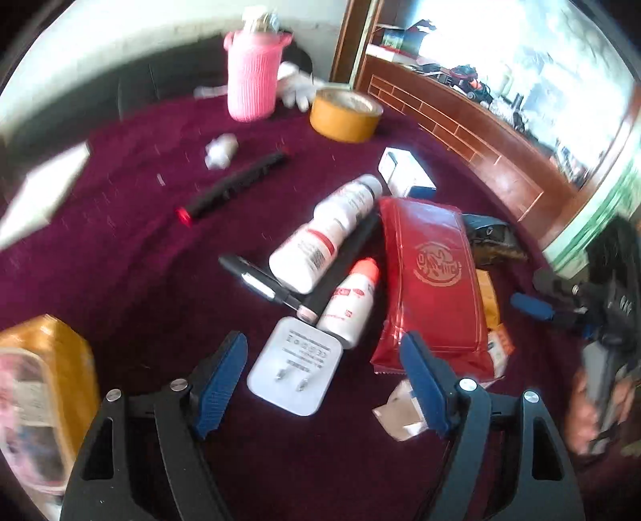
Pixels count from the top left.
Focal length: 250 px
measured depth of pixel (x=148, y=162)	25.1 centimetres
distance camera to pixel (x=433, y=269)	15.8 centimetres
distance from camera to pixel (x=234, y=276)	18.7 centimetres
